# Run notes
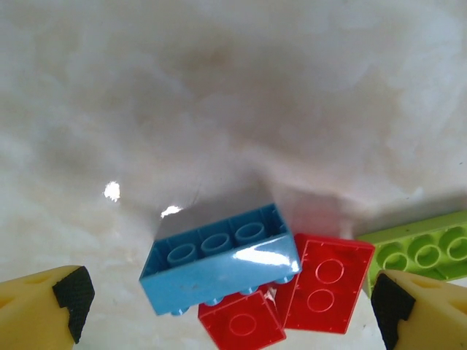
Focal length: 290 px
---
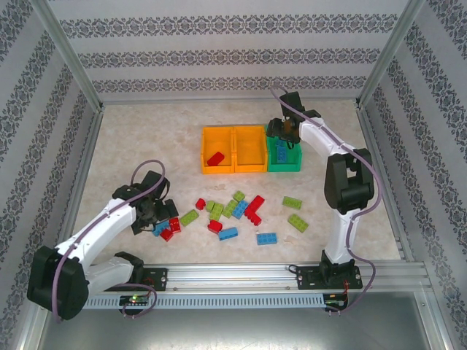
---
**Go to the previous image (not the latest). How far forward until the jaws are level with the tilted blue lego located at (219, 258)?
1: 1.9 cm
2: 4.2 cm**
1

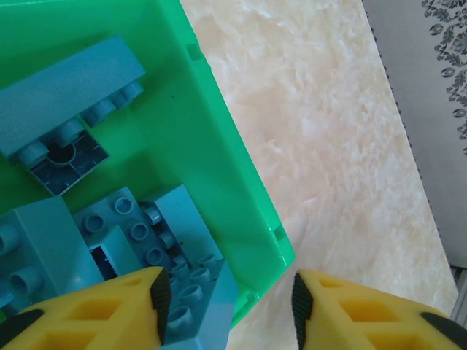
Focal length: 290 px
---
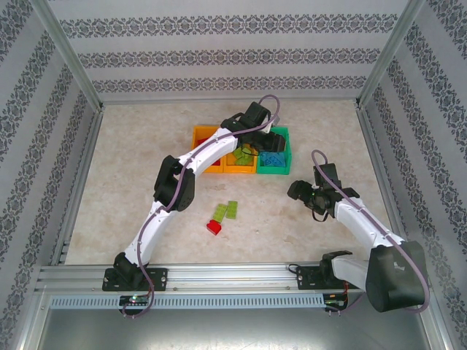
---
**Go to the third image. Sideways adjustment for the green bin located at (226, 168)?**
0.2 cm to the left

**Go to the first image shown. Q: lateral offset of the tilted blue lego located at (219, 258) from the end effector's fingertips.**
0.5 cm to the left

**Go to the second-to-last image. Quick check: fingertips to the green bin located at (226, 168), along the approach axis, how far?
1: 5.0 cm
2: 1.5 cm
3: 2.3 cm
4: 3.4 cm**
1

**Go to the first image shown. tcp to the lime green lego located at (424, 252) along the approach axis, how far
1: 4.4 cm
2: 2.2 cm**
1

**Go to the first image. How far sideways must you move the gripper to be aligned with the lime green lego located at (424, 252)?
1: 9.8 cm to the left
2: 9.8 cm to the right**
2

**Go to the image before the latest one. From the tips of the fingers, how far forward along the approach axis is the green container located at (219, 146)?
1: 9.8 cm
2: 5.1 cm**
2

